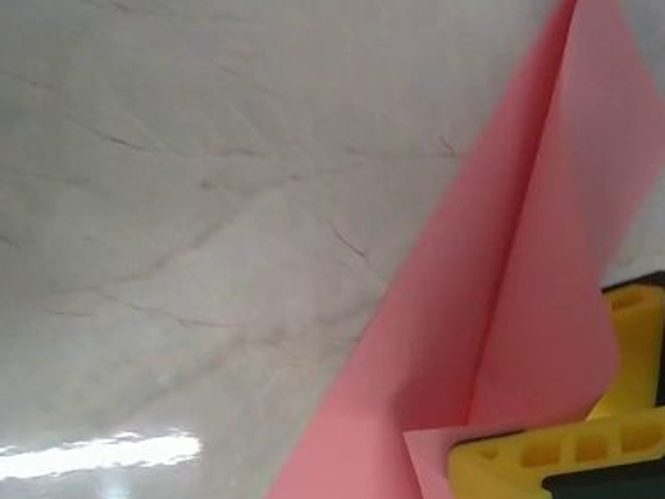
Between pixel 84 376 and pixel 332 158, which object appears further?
pixel 332 158

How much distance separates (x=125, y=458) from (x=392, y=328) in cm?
7.8

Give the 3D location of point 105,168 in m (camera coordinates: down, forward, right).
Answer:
(-0.015, 0.124, -0.041)

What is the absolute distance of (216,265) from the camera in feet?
0.472

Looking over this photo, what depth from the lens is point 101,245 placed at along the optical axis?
0.127 meters

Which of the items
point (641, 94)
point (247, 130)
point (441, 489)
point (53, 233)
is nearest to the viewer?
point (53, 233)

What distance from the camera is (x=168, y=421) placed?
143 millimetres

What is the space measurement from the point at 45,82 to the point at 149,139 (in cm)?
2.0

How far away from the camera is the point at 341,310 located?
170mm

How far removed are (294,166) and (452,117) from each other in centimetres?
5.3

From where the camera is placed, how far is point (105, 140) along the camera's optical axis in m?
0.124

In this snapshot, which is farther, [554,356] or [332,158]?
[554,356]

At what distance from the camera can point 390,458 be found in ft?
0.641

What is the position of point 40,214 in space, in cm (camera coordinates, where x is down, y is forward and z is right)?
(-0.6, 11.8, -5.1)

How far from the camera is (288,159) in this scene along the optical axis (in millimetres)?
150

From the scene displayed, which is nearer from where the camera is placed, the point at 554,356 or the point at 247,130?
the point at 247,130

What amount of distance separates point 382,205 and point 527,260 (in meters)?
0.059

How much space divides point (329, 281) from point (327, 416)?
3.7cm

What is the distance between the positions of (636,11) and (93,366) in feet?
0.687

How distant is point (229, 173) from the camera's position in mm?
142

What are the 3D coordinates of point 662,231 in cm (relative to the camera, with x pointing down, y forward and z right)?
(-0.8, 28.5, 14.2)

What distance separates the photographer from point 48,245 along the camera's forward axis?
0.396 feet

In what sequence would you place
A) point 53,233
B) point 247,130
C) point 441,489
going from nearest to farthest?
point 53,233 < point 247,130 < point 441,489
